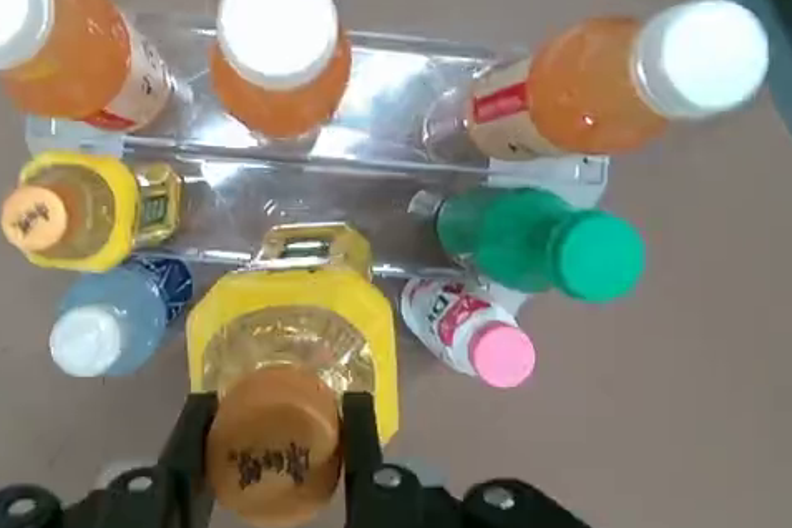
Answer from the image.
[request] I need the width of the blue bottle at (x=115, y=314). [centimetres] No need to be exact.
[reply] 6 cm
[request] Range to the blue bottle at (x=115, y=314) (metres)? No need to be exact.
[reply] 0.37 m
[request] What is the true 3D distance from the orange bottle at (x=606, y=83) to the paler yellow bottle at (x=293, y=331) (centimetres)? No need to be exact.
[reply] 18 cm
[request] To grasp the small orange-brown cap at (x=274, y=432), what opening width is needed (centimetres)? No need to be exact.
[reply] 3 cm
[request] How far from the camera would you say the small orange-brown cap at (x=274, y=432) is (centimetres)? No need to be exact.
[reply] 13 cm
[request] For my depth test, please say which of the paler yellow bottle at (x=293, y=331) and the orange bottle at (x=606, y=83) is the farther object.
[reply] the orange bottle
